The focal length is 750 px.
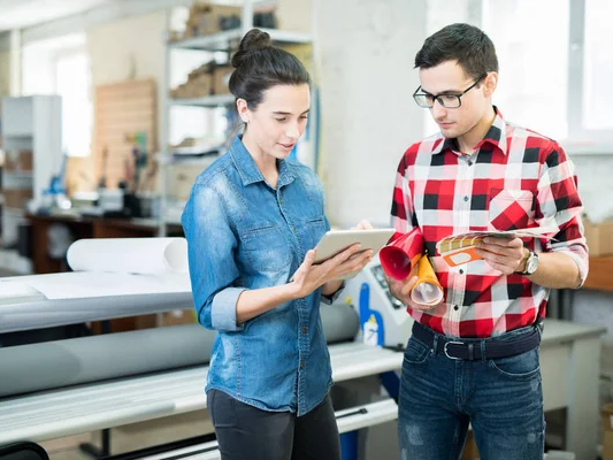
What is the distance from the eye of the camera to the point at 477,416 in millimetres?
1531

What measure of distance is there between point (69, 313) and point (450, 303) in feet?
3.42

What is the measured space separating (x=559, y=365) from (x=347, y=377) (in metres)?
1.06

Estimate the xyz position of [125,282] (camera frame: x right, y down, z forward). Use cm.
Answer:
(-52, 15, 215)

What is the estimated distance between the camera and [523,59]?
143 inches

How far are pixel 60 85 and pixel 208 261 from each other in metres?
9.21

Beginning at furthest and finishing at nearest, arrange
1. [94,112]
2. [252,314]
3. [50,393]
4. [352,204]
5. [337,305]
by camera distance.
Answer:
[94,112], [352,204], [337,305], [50,393], [252,314]

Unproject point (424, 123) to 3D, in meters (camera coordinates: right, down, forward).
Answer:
(0.62, -0.56, 3.95)

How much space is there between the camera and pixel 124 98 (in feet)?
25.1

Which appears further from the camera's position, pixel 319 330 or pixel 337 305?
pixel 337 305

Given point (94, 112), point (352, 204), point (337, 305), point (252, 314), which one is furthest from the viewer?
point (94, 112)

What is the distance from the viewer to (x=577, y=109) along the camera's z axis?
3.40 m

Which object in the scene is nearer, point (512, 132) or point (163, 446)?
point (512, 132)

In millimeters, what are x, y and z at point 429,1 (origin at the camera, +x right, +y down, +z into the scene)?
(625, -1160, 3816)

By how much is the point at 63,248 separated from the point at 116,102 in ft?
5.78

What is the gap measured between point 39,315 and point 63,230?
5.16m

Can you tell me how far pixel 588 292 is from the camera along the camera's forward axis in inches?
129

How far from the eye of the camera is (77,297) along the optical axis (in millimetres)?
1997

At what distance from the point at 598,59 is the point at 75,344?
101 inches

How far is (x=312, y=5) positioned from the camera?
4.73 meters

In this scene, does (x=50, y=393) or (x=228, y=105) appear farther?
(x=228, y=105)

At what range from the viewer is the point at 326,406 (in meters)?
1.54

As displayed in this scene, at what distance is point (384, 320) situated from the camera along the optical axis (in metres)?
2.48
